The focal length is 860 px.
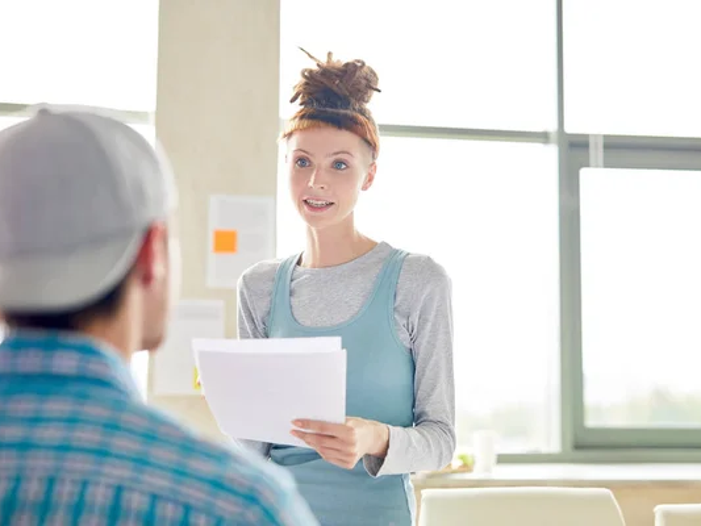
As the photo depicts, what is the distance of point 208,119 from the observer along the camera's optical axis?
3.03m

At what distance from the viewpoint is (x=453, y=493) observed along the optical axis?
6.30ft

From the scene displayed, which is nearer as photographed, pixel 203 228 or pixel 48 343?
pixel 48 343

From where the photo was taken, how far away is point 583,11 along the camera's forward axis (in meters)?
3.53

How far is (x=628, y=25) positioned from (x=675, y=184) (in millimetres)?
693

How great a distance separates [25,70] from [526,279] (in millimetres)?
2080

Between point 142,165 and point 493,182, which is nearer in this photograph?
point 142,165

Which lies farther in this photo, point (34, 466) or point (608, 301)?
point (608, 301)

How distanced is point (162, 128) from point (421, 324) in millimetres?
1692

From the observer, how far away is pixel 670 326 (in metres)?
3.51

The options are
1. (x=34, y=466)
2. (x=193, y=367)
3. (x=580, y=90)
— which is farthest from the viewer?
(x=580, y=90)

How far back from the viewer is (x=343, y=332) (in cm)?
162

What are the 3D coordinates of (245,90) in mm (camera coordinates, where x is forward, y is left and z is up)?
(3051, 373, 613)

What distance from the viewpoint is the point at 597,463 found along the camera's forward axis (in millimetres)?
3355

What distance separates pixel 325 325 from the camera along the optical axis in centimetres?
165

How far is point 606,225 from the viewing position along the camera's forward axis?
11.5ft

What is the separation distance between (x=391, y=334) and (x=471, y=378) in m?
1.79

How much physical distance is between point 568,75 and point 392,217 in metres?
0.95

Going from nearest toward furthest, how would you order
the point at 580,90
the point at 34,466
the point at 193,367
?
1. the point at 34,466
2. the point at 193,367
3. the point at 580,90

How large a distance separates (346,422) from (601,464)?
2204 mm

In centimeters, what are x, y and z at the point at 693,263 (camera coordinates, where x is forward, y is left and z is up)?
(356, -143, 0)

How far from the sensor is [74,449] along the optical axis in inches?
22.4

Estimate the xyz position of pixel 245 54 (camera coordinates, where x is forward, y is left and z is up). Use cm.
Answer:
(307, 37, 74)
